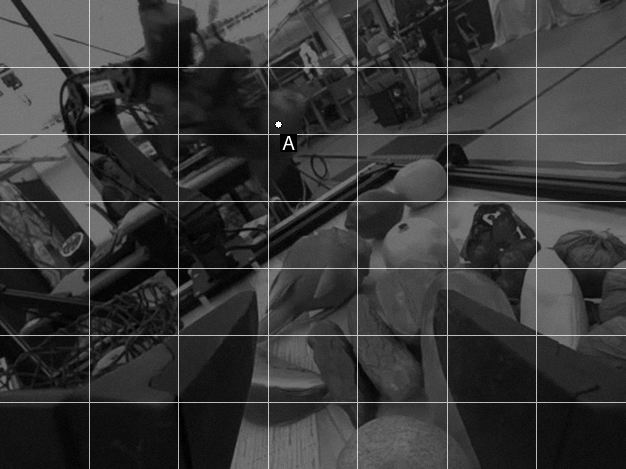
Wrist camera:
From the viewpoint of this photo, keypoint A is 48.4 centimetres away.
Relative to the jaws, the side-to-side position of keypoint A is 4.3 centimetres left.
